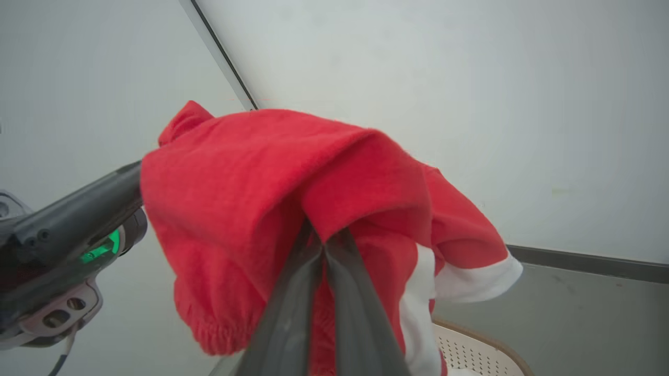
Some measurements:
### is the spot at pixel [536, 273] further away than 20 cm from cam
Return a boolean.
True

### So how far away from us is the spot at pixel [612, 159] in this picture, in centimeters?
Roughly 37.1 cm from the viewpoint.

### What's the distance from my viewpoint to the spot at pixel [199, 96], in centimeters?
59.7 cm from the camera.

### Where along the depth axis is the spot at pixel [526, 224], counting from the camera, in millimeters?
Close to 533 mm.

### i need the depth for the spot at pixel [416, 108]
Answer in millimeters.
507 mm, roughly.

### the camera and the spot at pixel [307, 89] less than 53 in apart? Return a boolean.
True

